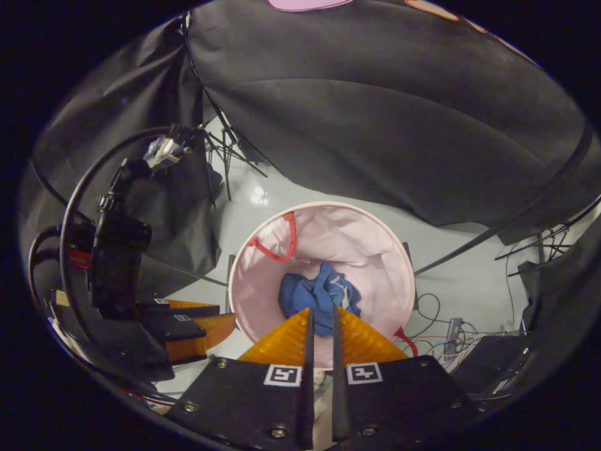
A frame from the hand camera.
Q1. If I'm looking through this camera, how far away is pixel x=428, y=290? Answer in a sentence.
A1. Seen from the camera, pixel x=428, y=290 lies at a depth of 50.8 centimetres.

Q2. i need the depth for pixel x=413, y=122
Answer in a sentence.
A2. Along the camera's viewing axis, pixel x=413, y=122 is 30.1 centimetres out.

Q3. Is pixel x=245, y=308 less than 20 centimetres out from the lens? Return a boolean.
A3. false

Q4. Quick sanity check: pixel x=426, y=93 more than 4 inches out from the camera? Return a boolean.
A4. true

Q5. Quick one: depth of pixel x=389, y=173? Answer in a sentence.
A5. Measured from the camera, pixel x=389, y=173 is 48.6 centimetres away.

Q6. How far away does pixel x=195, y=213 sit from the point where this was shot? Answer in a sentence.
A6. The distance between the lens and pixel x=195, y=213 is 66.1 centimetres.

